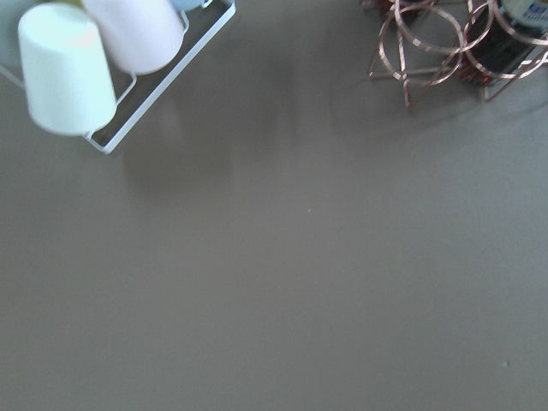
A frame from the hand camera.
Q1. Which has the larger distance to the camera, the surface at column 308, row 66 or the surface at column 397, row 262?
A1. The surface at column 308, row 66 is farther.

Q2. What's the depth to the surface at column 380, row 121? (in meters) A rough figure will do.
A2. I'd say 0.40 metres.

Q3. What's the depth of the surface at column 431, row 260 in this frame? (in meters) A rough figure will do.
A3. That's 0.36 metres.

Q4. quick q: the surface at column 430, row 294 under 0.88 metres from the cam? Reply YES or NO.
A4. YES

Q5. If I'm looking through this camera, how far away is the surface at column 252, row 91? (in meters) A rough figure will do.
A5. 0.43 metres.

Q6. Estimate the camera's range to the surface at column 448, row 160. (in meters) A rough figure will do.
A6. Roughly 0.38 metres from the viewpoint.

